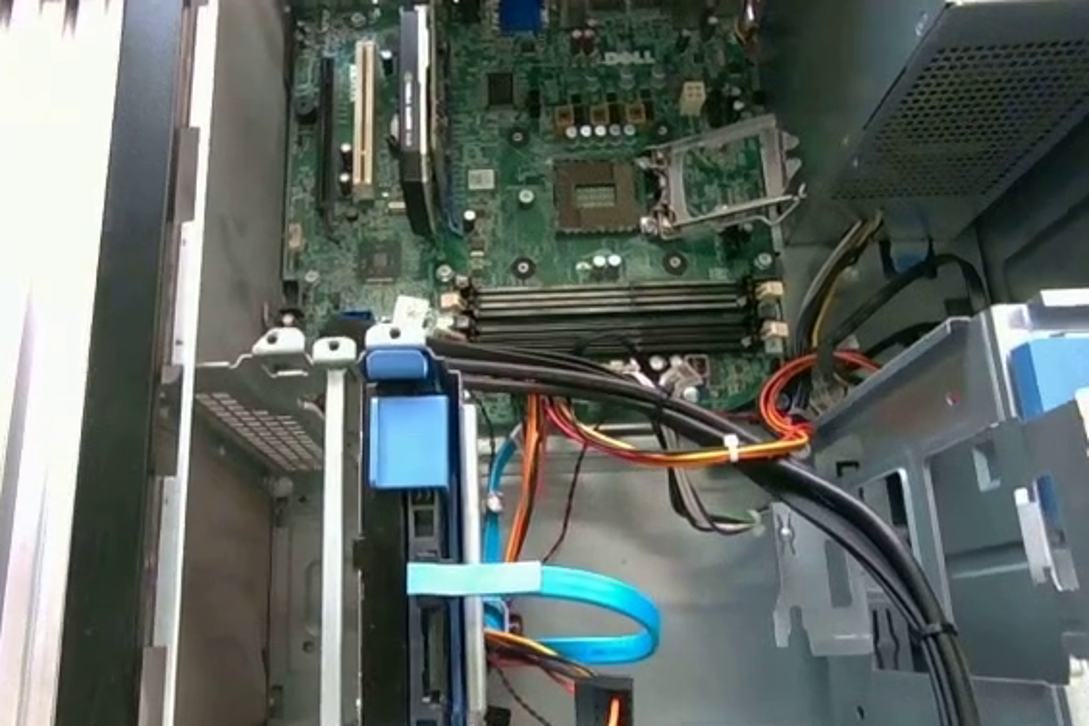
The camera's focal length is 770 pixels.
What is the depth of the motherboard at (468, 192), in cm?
38.3
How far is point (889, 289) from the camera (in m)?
0.348
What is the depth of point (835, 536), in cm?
24.8
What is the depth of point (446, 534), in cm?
21.7
